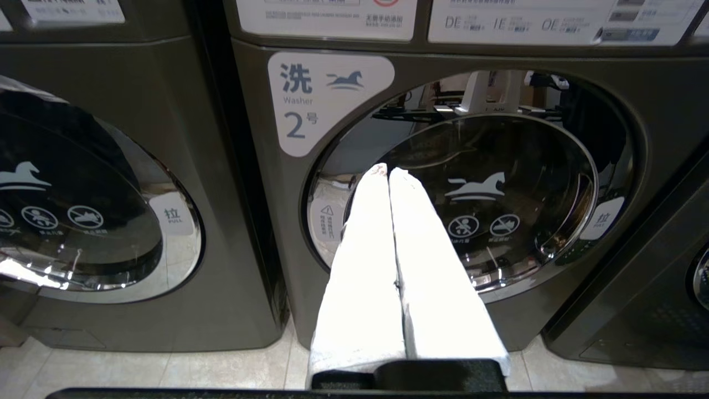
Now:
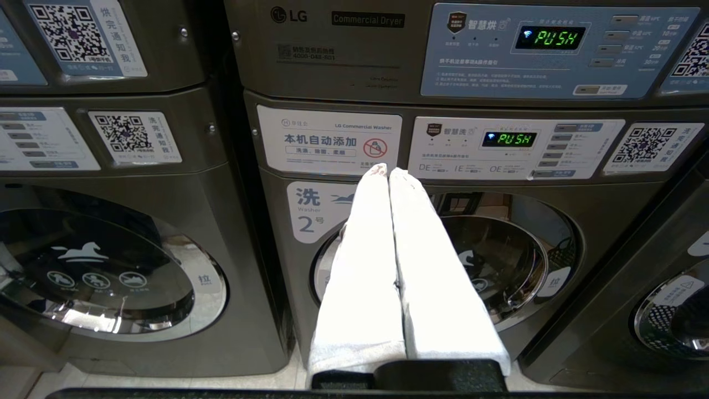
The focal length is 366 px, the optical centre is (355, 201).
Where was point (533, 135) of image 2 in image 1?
out of view
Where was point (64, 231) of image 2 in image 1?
out of view
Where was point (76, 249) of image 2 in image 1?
[9, 172]
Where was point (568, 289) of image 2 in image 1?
[618, 229]
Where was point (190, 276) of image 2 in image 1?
[154, 209]
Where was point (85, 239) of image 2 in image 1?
[18, 156]
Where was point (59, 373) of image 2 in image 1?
[20, 347]
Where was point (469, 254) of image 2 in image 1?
[500, 177]
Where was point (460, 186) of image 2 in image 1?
[497, 57]
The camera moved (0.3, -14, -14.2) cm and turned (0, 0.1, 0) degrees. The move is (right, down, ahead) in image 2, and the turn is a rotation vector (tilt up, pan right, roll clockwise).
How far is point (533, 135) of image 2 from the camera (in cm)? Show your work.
Match in image 1: out of view, so can't triangulate
Depth ≈ 49.1 cm
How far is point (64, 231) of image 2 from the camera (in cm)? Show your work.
Match in image 1: out of view, so can't triangulate
Depth ≈ 67.7 cm
